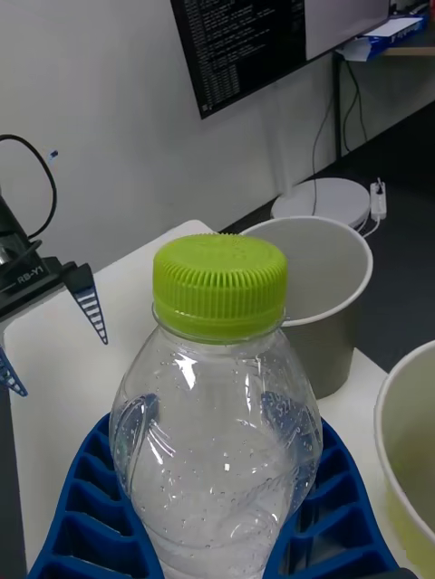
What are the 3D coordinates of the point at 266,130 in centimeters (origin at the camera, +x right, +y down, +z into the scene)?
(30.5, -93.4, 203.3)

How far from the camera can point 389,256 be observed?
1.729m

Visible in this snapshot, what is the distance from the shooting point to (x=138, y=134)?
66.28 inches

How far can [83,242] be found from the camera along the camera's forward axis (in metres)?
1.804

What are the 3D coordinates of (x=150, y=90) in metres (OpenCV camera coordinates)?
(-0.287, -0.933, 1.618)

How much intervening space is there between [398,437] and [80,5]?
1.739 m

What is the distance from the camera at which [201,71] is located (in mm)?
1350

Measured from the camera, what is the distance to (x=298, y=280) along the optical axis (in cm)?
60.6

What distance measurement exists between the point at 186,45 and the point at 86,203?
817mm

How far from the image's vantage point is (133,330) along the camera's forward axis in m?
0.789

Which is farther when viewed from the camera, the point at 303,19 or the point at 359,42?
the point at 359,42

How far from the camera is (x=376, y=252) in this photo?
5.799 feet

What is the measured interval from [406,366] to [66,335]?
735 millimetres

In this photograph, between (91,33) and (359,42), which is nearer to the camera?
(91,33)

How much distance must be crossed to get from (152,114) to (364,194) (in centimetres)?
124.6

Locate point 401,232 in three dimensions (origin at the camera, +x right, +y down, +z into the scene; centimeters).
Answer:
(96.6, -31.5, 181.6)

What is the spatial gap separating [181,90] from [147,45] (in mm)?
235

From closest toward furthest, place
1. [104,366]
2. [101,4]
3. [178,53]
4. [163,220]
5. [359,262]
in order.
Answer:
[359,262], [104,366], [101,4], [178,53], [163,220]

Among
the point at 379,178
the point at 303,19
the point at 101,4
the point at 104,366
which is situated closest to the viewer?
the point at 104,366

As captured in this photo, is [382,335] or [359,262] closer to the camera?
[359,262]

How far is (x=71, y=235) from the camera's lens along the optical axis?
175.3cm

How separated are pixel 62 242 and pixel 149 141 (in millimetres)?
650

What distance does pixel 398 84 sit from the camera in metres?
2.365
